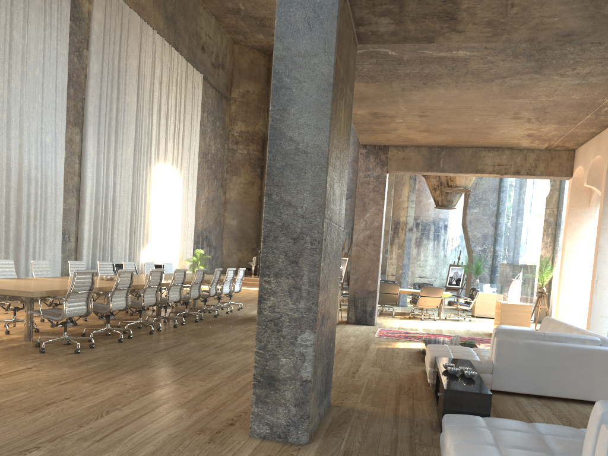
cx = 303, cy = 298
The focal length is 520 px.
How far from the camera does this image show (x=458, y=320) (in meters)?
13.7

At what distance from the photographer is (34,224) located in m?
12.8

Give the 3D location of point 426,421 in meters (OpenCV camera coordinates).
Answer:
(1.07, 1.07, 4.56)

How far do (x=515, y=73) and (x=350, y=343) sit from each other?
4.56m

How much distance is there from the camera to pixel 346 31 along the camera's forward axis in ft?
12.9

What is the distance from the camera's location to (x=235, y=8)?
71.4ft

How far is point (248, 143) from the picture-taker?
26.2 metres

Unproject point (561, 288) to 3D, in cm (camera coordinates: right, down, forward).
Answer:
(523, -20, 1057)

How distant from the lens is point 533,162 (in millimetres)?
10484

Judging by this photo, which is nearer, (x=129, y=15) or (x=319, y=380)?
(x=319, y=380)

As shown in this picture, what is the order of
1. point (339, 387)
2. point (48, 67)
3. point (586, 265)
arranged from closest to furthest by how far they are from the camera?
1. point (339, 387)
2. point (586, 265)
3. point (48, 67)

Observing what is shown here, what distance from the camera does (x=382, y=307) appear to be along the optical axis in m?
14.8

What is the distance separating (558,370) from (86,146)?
44.3 feet

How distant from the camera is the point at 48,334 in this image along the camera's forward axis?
7.52m

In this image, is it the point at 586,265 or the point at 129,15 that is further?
the point at 129,15

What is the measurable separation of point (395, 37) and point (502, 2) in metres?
0.95

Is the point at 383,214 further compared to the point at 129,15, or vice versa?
the point at 129,15

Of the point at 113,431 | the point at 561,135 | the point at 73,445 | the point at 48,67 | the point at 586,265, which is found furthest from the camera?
the point at 48,67

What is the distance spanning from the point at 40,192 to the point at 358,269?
807 centimetres

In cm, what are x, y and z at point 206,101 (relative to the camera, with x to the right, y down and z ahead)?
(-425, -857, 2272)

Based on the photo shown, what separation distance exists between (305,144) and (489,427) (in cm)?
224

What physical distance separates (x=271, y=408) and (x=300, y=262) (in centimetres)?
109

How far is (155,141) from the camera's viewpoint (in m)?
18.3
